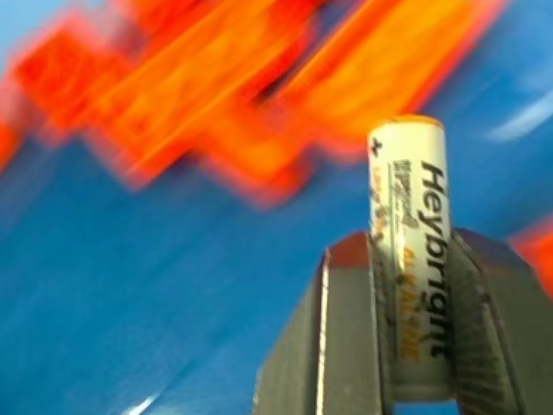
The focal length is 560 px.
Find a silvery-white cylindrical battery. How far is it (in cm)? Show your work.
Location: (407, 148)
Opposite edges: (406, 115), (416, 399)
Size in pixels = sqrt((416 - 406)**2 + (399 - 115)**2) = 284 px
Physical size ~ 4.8 cm
Distance = focal length * physical size / size in pixels = 560 * 4.8 / 284 = 9.5 cm
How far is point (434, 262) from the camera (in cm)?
8.8
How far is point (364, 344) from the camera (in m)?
0.067
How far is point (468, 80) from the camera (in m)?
0.160
